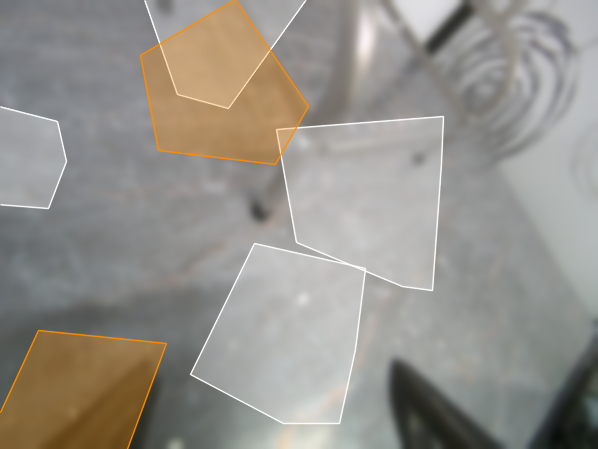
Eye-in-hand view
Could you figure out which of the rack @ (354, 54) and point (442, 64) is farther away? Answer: point (442, 64)
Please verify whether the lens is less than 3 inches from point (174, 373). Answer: no
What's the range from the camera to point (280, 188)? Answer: 6.9 inches
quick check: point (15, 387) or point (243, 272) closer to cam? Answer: point (15, 387)
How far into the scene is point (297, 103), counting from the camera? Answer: 6.3 inches
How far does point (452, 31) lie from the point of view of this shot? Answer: 28.7 inches
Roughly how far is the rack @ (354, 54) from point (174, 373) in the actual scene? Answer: 7.0 inches
